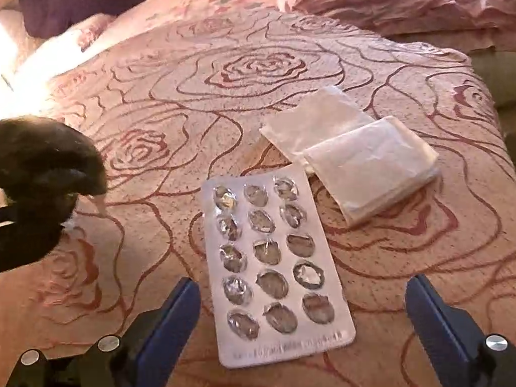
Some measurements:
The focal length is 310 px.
Am I right that the white packet seen at x=329, y=328 is wider than 10 cm?
A) Yes
B) No
B) No
Tell me the distance between the camera and the white packet seen at x=329, y=328.
A) 19.1 cm
B) 11.7 cm
C) 51.2 cm
D) 31.3 cm
B) 11.7 cm
